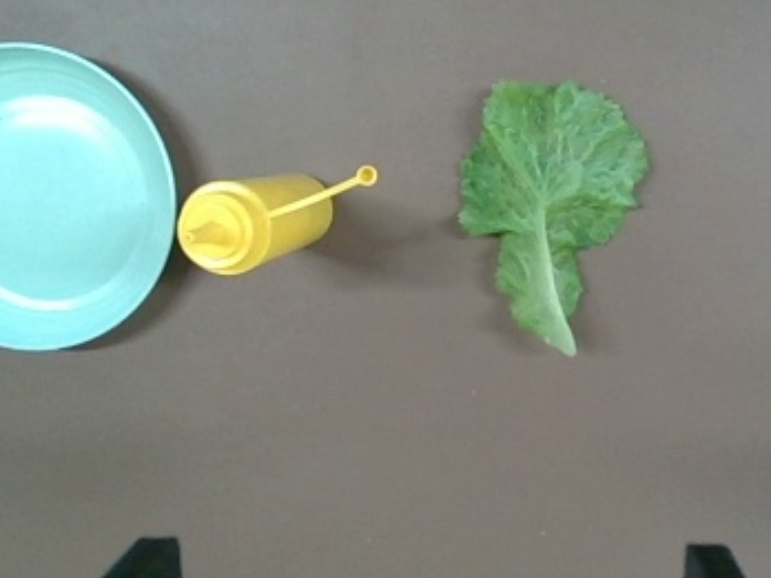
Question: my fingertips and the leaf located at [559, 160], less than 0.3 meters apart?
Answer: no

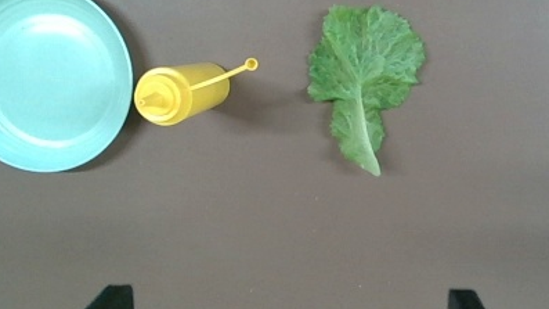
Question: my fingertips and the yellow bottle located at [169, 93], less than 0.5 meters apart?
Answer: yes

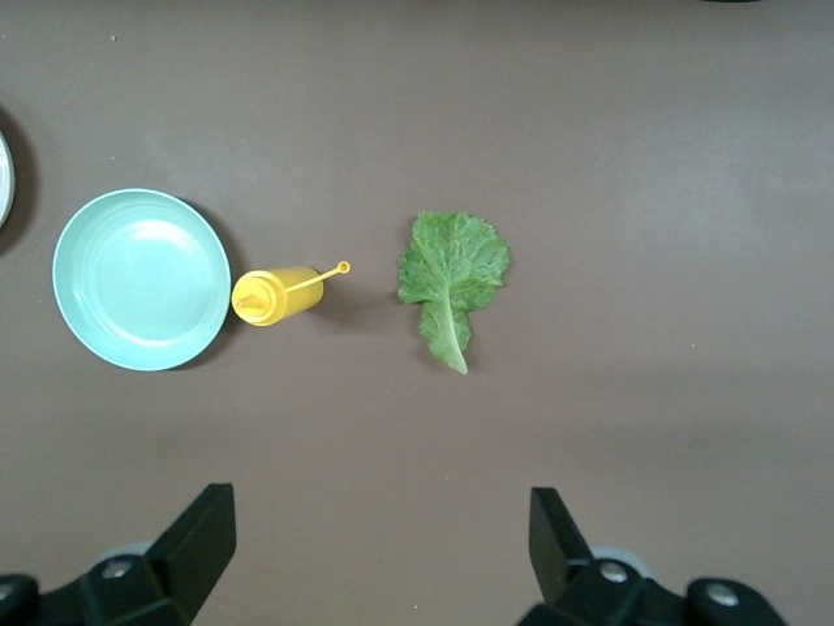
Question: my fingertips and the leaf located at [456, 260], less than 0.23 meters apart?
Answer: no

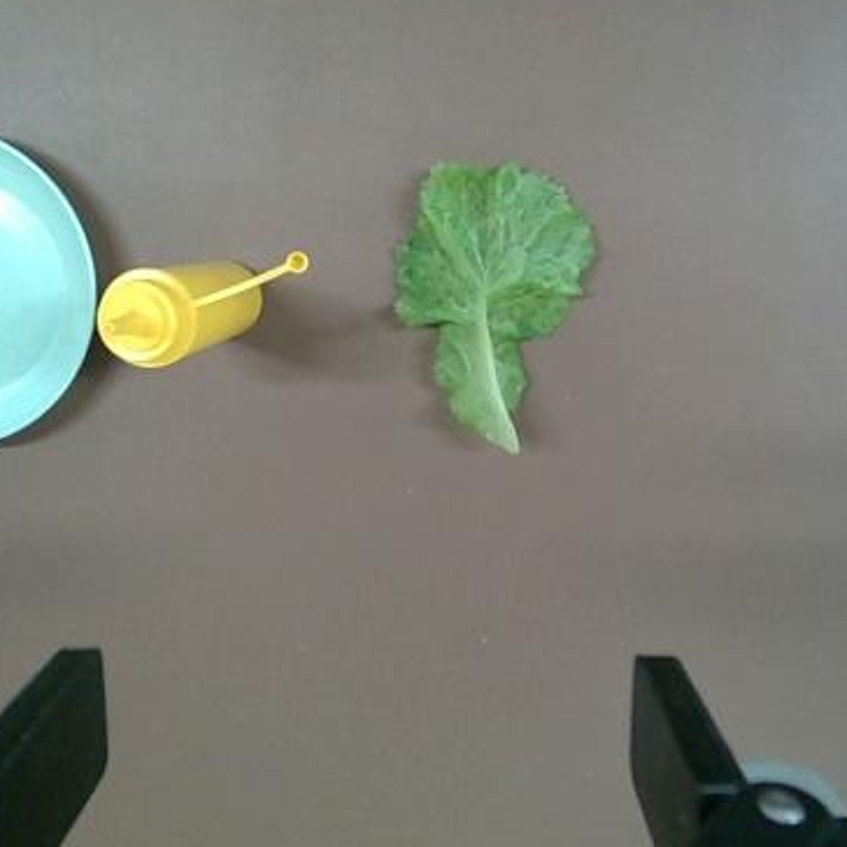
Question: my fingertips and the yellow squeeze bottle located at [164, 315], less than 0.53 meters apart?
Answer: yes

